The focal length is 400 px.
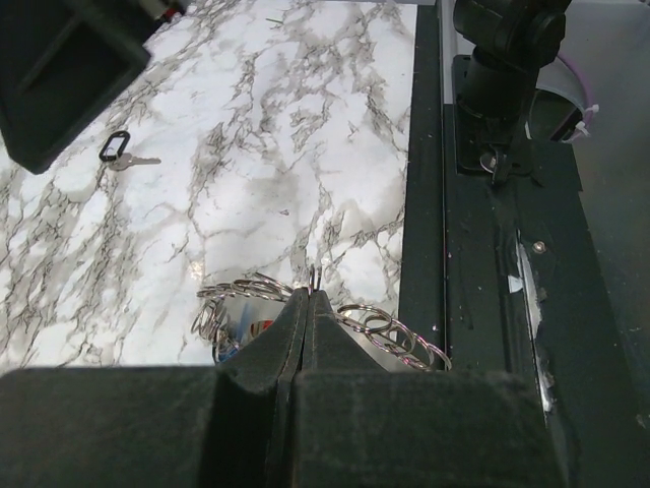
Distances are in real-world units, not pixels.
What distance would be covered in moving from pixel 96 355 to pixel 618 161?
49.6 cm

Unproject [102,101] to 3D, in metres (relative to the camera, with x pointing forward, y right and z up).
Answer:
(0.155, -0.089, 0.058)

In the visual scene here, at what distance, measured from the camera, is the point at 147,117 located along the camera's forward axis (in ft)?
1.482

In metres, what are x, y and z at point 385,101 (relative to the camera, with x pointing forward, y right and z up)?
(0.455, 0.066, 0.169)

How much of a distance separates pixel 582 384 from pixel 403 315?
0.423ft

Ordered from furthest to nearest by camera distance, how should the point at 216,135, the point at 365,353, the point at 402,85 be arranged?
1. the point at 402,85
2. the point at 216,135
3. the point at 365,353

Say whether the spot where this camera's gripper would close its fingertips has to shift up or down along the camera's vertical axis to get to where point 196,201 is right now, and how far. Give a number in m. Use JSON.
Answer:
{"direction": "up", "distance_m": 0.063}

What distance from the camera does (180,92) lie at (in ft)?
1.567

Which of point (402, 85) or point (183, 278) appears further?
point (402, 85)

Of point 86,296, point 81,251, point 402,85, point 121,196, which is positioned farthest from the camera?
point 402,85

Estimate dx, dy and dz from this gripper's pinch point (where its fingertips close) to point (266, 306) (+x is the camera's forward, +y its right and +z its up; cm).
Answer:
(16.6, -4.2, -2.7)

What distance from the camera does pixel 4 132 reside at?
15.9 cm

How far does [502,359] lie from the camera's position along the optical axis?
285 mm

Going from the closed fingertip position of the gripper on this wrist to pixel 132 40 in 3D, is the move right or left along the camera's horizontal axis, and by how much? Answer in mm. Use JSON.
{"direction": "left", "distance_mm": 63}

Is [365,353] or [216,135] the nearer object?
[365,353]

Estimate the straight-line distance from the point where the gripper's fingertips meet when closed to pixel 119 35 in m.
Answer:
0.114

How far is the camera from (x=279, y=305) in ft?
1.030

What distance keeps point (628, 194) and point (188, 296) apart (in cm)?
40.3

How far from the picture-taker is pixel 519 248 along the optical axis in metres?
0.336

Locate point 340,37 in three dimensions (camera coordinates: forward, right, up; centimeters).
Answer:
(53.5, 1.8, 28.6)

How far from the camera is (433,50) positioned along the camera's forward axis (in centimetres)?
51.4

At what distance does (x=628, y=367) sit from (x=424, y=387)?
1.064 ft

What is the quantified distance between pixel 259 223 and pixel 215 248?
1.76 inches

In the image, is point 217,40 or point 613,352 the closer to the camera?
point 613,352

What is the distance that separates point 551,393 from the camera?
0.268m

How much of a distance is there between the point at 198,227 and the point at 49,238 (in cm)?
13.7

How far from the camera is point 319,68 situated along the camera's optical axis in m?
0.495
